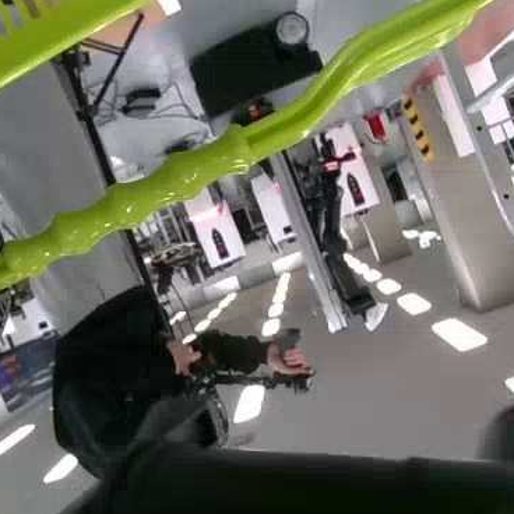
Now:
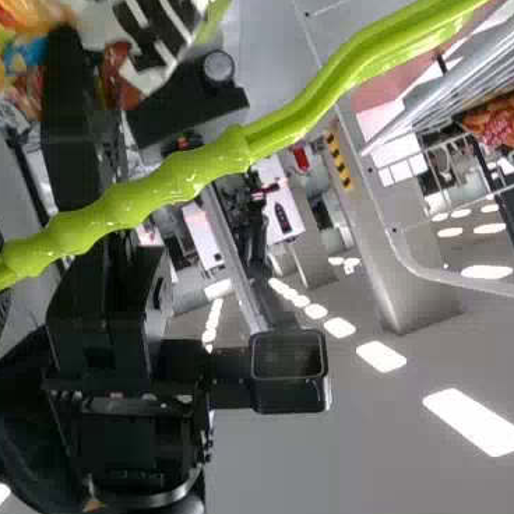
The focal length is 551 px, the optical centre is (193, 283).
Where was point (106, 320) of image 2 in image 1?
moved
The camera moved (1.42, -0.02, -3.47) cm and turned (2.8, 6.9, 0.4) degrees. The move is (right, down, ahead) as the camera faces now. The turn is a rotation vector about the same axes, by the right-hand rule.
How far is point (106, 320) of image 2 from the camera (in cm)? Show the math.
Same point in image 1: it moved, so can't triangulate
Depth ≈ 27.3 cm
